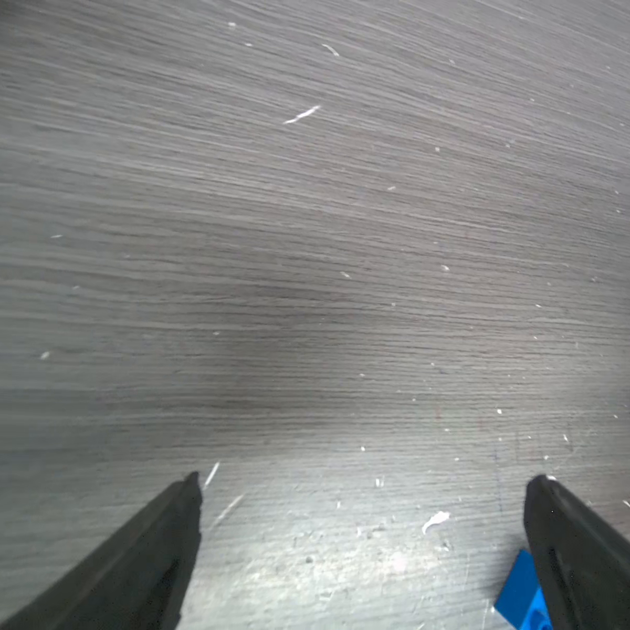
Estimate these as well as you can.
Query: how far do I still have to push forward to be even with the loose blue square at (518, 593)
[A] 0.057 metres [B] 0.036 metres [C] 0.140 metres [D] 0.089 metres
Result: [B] 0.036 metres
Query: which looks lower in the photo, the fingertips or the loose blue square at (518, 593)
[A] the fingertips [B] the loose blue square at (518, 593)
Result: [B] the loose blue square at (518, 593)
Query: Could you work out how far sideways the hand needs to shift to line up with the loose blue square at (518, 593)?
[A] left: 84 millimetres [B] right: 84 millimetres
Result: [B] right: 84 millimetres
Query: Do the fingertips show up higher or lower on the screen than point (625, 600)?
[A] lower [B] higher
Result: [B] higher
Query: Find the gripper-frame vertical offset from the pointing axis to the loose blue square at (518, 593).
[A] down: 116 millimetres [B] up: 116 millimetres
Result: [A] down: 116 millimetres
